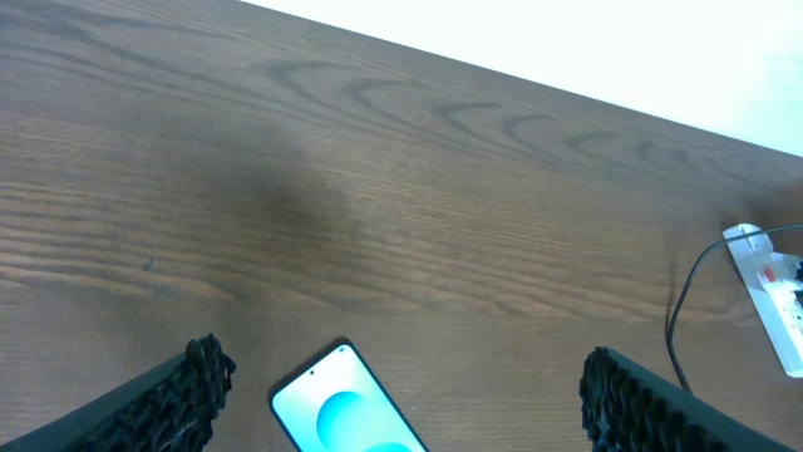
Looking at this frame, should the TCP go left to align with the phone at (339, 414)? yes
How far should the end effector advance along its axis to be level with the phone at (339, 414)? 14.0 centimetres
